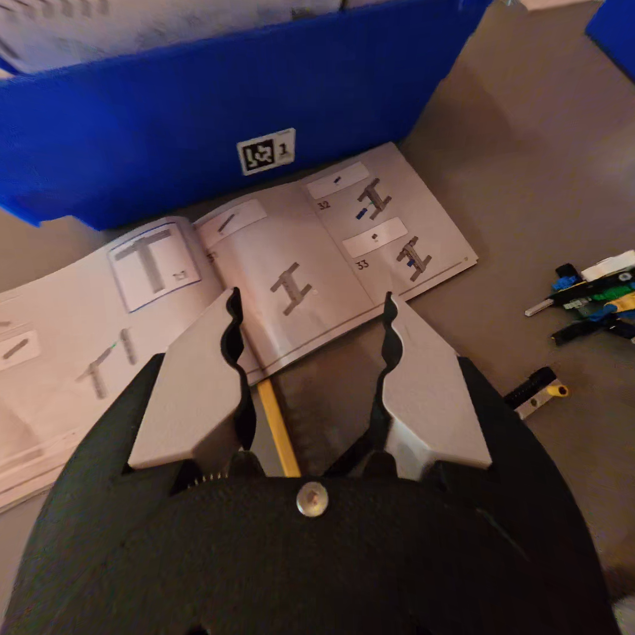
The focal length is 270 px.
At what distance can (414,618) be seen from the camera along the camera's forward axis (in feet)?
0.124

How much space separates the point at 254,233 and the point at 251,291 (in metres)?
0.045

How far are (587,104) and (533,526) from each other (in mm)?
403

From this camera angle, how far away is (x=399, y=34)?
0.143 meters

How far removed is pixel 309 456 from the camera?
0.169 meters

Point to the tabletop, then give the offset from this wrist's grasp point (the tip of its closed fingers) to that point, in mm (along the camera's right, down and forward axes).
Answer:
[515, 144], offset (183, -146, 94)

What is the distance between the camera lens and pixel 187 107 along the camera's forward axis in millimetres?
134

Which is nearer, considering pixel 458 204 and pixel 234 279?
pixel 234 279

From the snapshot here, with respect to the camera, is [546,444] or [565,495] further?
[546,444]

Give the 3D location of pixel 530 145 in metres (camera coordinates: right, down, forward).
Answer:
(0.198, -0.160, 0.248)

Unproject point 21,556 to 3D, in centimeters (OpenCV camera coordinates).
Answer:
(-16.2, 13.1, 14.6)

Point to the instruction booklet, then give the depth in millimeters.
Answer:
(295, 247), 199 millimeters

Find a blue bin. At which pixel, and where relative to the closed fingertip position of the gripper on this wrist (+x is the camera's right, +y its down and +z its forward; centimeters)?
[144,113], offset (-8.4, -8.4, -2.4)

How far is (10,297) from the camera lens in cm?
17.5

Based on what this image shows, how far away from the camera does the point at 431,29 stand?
0.148 m

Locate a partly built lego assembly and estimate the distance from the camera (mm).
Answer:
(598, 302), 188 mm

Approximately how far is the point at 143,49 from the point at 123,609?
0.181 metres

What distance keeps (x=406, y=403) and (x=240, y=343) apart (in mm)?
69

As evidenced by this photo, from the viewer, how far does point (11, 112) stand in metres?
0.107

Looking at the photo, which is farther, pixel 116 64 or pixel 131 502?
pixel 116 64

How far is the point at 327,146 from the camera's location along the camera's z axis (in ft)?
0.675
